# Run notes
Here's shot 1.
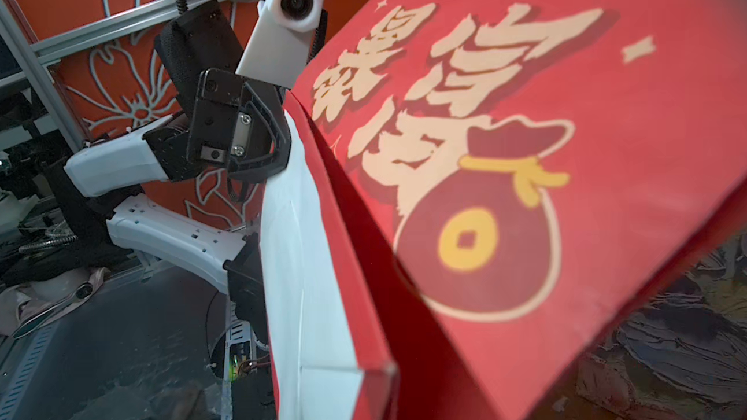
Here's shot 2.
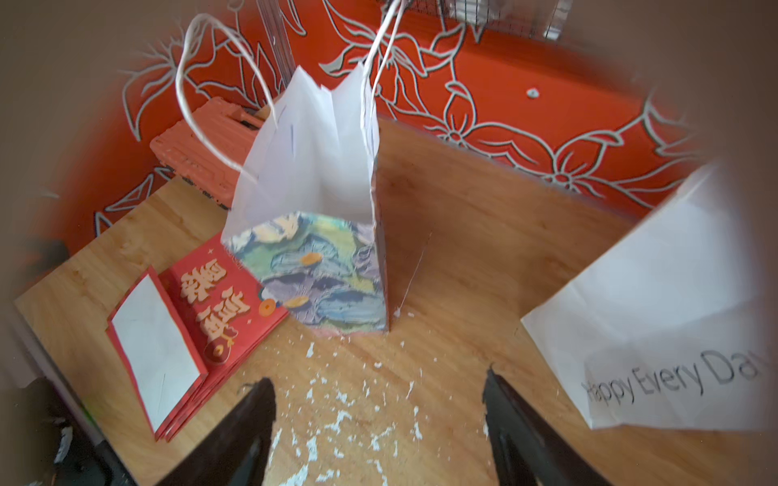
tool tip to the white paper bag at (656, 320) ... 0.288 m
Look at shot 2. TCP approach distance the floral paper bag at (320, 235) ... 0.128 m
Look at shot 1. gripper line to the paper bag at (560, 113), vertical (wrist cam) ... 0.066 m up
